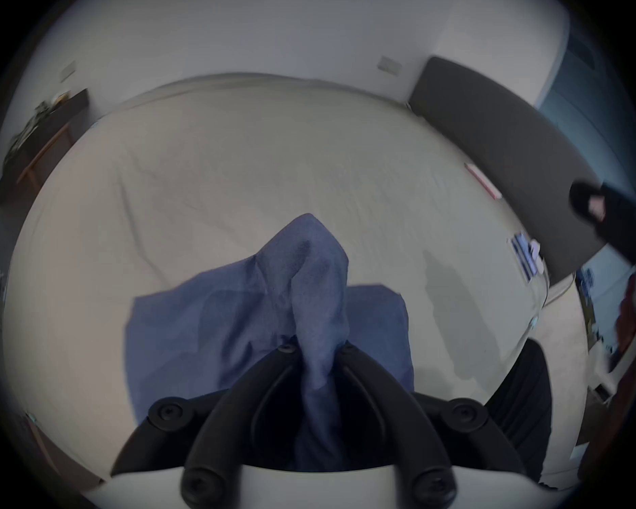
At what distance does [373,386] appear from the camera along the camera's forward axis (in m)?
0.061

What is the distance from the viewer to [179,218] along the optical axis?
0.212 meters

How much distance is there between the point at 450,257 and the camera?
0.292 meters

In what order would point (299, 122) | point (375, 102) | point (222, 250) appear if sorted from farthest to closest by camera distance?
1. point (375, 102)
2. point (299, 122)
3. point (222, 250)

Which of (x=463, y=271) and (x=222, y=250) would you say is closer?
(x=222, y=250)

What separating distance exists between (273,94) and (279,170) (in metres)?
0.507

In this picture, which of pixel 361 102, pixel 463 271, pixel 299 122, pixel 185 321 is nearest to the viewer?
pixel 185 321

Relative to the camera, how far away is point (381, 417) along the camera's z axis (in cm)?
4.4

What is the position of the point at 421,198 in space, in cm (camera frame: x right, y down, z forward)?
(22.3, -12.0, 36.4)

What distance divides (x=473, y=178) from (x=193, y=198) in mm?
930

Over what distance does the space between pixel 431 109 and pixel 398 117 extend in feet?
1.597

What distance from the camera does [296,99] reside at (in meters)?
0.534

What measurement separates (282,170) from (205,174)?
0.129 meters

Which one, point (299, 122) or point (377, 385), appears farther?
point (299, 122)

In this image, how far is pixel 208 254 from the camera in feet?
0.652

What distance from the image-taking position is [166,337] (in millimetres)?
136

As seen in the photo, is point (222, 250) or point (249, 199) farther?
point (249, 199)

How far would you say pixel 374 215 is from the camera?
0.295 m

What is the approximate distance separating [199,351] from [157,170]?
31.7cm

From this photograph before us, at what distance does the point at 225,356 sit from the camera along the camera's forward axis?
14.2 centimetres

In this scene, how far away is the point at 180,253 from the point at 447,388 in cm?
37.2

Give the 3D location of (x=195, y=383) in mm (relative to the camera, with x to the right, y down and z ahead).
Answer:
(-107, 113, 122)

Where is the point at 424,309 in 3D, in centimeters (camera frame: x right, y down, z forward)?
(14.3, 7.4, 22.7)
